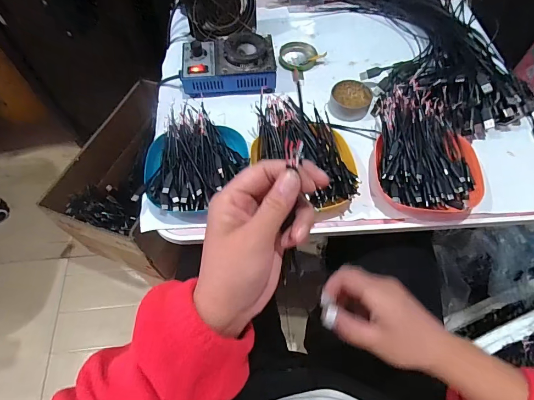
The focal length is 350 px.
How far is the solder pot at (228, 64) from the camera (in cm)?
56.4
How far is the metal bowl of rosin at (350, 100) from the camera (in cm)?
54.9
